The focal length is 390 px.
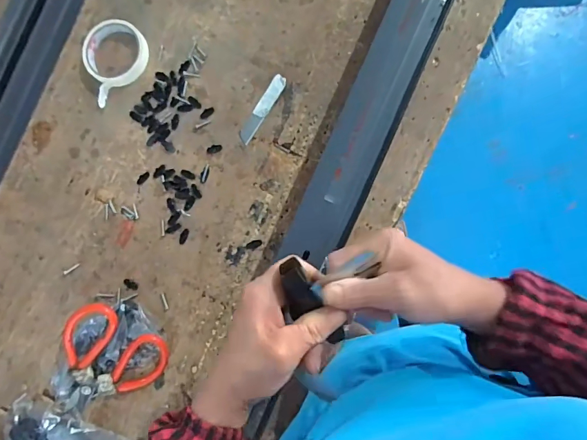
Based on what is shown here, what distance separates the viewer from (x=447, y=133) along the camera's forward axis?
153.3 centimetres

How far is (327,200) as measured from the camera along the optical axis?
0.449m

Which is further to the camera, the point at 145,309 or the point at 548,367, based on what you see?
the point at 145,309

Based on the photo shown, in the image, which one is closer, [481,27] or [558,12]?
[481,27]

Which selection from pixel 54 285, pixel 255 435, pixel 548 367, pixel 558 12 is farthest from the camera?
pixel 558 12

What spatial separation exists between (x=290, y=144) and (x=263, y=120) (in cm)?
5.1

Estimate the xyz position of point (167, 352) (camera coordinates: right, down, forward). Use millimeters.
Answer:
(-169, 177, 514)

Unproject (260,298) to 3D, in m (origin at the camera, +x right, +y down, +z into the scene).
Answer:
(-0.026, 0.062, 0.306)

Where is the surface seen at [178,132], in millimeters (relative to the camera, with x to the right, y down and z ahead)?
(-163, -125, 545)

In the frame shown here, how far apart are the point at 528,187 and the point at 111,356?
1.430 metres

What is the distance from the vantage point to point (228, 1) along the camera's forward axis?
21.61 inches

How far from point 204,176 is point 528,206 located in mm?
1313

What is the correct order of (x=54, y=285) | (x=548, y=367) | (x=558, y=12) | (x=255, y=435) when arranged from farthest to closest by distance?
(x=558, y=12) > (x=54, y=285) > (x=255, y=435) > (x=548, y=367)

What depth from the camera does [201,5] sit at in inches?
21.75

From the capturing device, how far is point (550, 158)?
52.53 inches

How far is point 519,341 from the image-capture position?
291 millimetres

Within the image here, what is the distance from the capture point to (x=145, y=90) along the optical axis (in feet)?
1.815

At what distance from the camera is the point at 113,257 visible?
54.2 cm

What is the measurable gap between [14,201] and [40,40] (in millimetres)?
243

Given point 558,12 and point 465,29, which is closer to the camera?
point 465,29

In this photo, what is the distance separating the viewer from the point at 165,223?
53.6 cm

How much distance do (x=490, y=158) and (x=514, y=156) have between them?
81 mm
